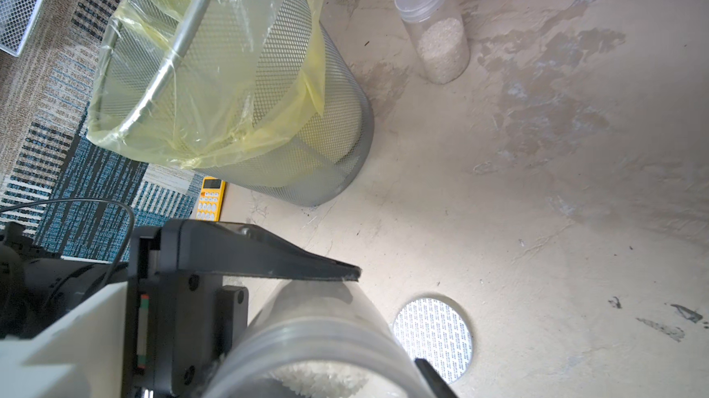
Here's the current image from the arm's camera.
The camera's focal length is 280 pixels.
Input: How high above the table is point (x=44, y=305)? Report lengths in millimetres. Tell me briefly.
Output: Measured up from the table, point (x=44, y=305) is at 310 millimetres.
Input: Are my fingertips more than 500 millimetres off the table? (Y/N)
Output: N
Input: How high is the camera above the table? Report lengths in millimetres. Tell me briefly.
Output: The camera is 345 millimetres above the table.
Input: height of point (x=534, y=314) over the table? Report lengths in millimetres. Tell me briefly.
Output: Measured up from the table, point (x=534, y=314) is at 0 millimetres.
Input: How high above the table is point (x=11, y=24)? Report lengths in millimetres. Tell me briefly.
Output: Relative to the table, the height of point (x=11, y=24) is 361 millimetres.
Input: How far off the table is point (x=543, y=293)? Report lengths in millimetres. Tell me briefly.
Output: Point (x=543, y=293) is 0 millimetres above the table.
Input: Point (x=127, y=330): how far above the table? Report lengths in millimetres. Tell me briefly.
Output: Measured up from the table, point (x=127, y=330) is at 293 millimetres.
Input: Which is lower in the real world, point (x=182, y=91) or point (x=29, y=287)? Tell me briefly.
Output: Of point (x=182, y=91) and point (x=29, y=287), point (x=182, y=91) is lower.
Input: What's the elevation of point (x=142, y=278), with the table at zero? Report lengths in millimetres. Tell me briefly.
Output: Point (x=142, y=278) is 290 millimetres above the table.
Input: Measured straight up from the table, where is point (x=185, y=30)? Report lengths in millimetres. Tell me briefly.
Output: Point (x=185, y=30) is 281 millimetres above the table.
